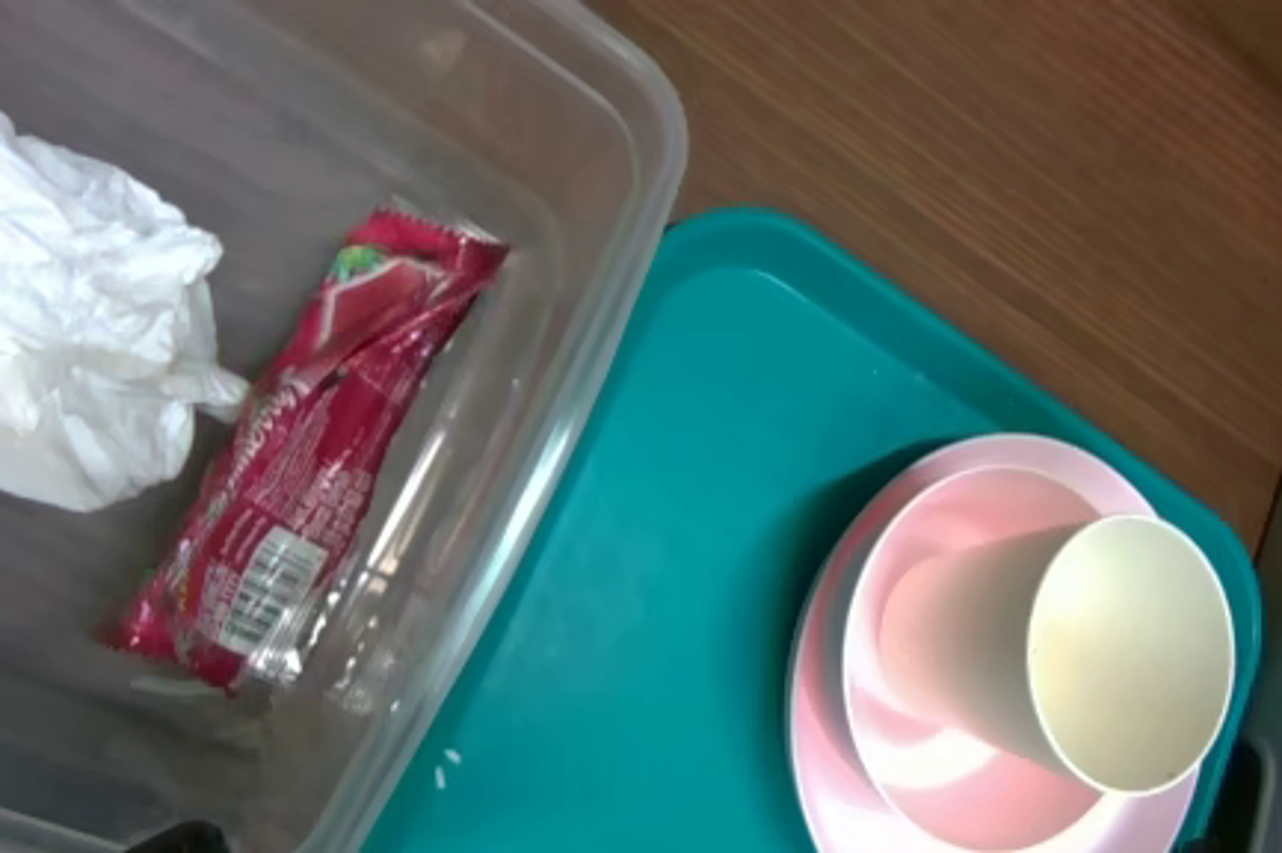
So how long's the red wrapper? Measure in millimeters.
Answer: Approximately 131 mm.
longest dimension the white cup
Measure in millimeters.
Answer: Approximately 103 mm.
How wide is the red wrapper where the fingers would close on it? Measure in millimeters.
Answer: Approximately 37 mm.
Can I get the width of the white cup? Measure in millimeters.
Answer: Approximately 63 mm.
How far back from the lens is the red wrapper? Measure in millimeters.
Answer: Approximately 242 mm.
